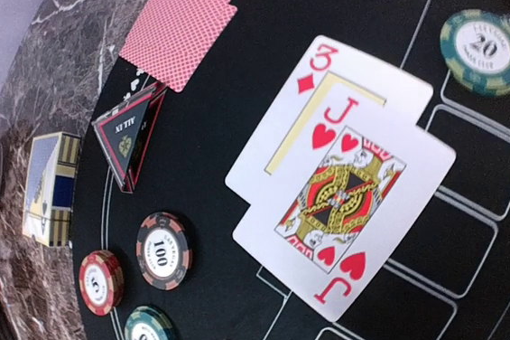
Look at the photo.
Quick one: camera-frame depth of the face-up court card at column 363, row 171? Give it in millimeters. 125 millimeters
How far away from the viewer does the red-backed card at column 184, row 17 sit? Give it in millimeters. 175 millimeters
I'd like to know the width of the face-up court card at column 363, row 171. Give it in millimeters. 61 millimeters
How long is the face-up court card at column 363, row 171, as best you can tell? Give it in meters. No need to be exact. 0.09 meters
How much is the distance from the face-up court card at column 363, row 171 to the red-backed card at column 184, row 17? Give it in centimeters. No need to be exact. 16 centimeters
